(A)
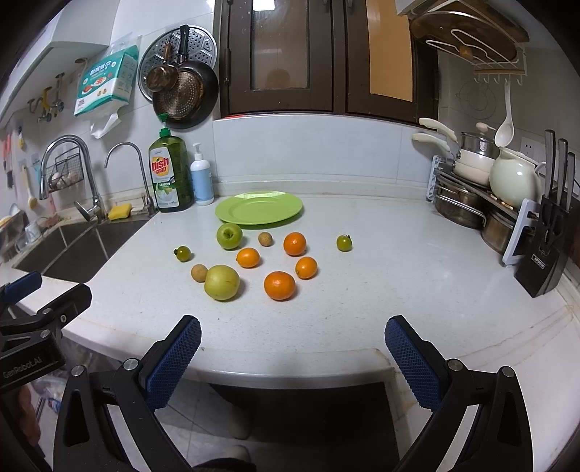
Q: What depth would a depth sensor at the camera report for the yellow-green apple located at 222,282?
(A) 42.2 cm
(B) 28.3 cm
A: (B)
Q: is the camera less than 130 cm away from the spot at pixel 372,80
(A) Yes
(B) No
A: (A)
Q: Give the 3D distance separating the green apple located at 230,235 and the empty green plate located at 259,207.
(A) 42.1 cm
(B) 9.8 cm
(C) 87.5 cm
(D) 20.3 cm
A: (D)
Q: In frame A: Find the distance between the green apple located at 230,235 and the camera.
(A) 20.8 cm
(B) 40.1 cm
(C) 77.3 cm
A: (B)
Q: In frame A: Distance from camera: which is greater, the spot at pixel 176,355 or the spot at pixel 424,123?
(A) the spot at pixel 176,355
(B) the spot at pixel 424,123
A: (B)
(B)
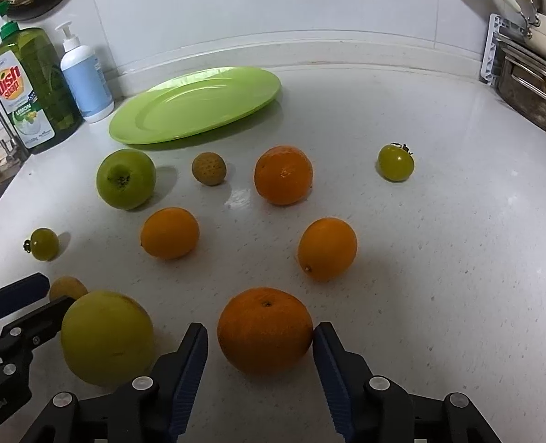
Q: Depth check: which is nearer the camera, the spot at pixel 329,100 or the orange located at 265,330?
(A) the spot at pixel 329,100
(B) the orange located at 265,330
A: (B)
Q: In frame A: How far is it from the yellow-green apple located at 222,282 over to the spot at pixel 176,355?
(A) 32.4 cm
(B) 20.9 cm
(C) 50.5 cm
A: (B)
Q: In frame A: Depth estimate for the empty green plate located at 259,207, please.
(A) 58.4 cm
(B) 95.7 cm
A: (A)
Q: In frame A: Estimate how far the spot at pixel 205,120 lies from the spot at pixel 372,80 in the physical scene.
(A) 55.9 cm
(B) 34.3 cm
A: (A)
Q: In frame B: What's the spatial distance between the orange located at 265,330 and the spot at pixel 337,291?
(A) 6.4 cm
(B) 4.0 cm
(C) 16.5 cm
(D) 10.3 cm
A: (A)
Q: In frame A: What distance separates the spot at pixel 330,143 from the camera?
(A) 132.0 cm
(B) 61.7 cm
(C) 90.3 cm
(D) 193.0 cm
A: (B)
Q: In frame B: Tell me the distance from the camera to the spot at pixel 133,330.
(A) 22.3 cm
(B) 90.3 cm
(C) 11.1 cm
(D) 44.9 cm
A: (C)
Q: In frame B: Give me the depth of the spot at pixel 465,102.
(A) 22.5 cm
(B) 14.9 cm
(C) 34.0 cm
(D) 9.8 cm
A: (C)
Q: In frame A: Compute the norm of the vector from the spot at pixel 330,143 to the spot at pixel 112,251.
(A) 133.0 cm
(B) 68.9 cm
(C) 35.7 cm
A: (B)
